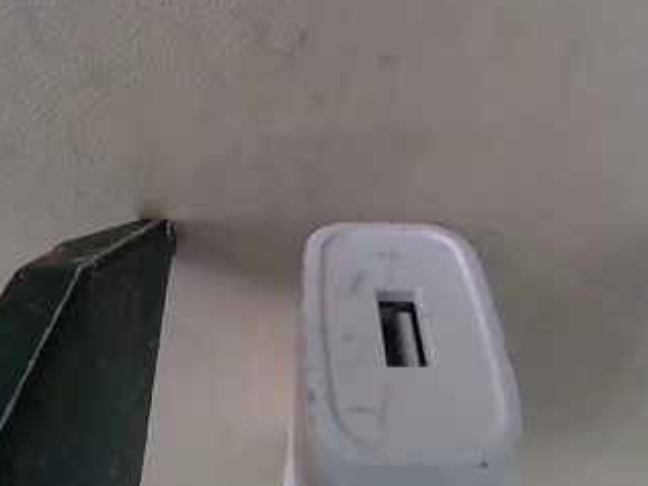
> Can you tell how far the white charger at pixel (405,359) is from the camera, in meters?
0.089 m.
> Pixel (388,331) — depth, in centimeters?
9.2 cm.
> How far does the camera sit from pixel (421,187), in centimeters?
10.5 cm.
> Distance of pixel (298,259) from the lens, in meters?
0.111 m.
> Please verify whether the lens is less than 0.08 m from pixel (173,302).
No.
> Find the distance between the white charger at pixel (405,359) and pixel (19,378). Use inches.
1.6 in.
